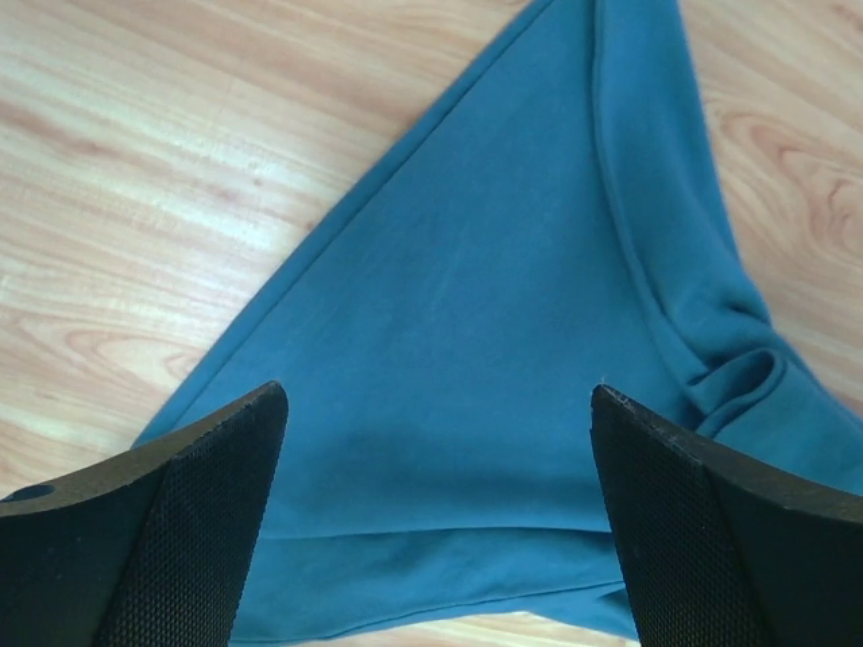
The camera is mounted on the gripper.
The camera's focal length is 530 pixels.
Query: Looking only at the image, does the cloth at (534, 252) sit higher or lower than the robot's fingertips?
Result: higher
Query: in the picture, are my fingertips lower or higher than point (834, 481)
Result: higher
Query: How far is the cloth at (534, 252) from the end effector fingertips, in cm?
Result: 13.2 cm
